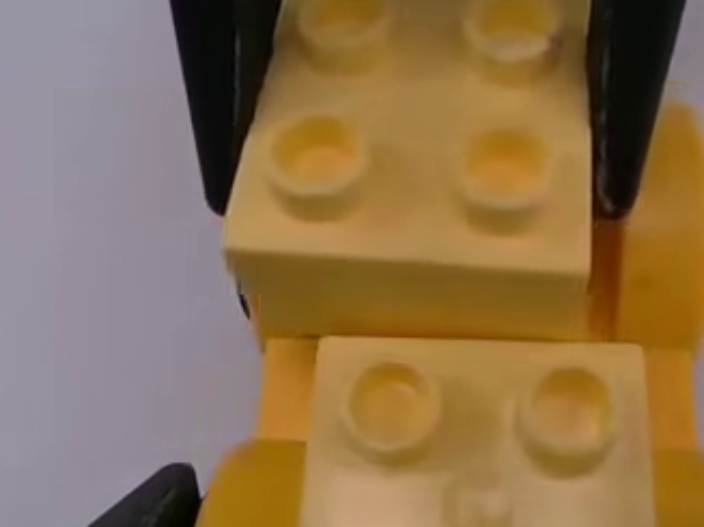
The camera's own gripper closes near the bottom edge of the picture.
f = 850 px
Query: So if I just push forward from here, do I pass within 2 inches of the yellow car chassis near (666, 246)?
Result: Yes
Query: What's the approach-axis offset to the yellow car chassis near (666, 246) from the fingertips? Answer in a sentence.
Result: The along-axis distance from the fingertips to the yellow car chassis near (666, 246) works out to 16 millimeters.
